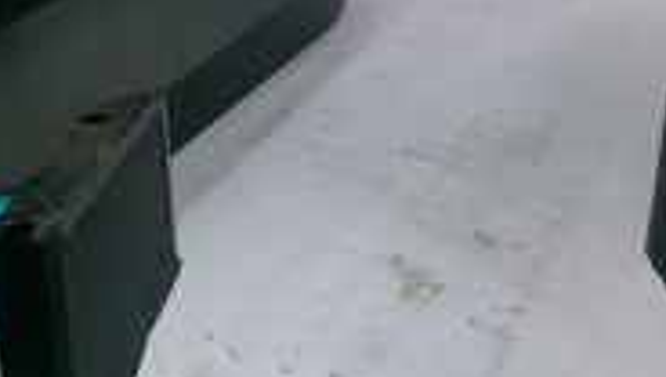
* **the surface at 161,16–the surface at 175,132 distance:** 11.0 cm
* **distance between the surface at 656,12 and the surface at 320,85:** 17.9 cm
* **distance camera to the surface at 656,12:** 38.4 cm
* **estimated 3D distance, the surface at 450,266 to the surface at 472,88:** 10.4 cm
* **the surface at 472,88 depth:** 33.3 cm
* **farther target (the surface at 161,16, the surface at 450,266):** the surface at 161,16
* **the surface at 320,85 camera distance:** 33.5 cm
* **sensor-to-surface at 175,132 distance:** 29.5 cm
